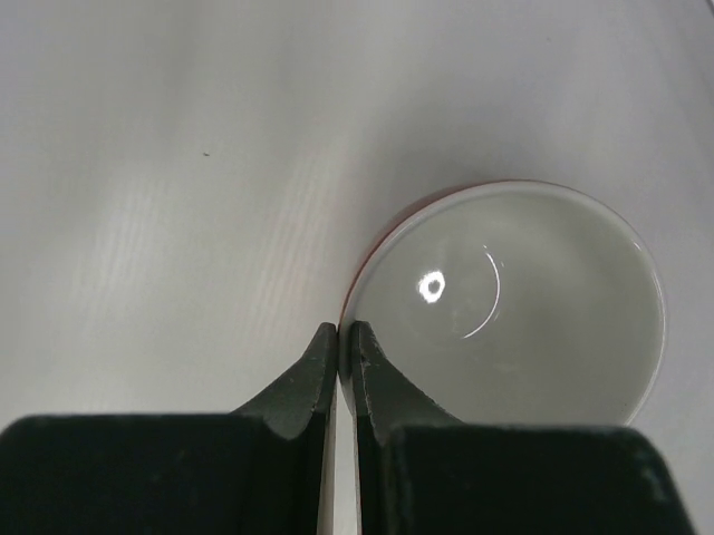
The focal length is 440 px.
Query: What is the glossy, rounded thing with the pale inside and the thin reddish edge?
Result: A cup or bowl
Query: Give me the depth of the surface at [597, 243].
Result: 6.5 inches, roughly.
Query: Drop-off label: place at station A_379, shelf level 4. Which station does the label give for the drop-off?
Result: The label gives station A_379.
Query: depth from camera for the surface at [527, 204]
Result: 6.6 inches, roughly.
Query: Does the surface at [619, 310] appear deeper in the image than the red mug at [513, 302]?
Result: Nope
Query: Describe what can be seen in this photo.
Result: Two black gripper fingers are at the rim of a rounded container with a glossy pale grey inside and a reddish outer edge. It sits on a plain light grey surface, and a bright light reflects off its inside.
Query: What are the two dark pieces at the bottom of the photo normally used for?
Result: They are used to grip and hold objects.
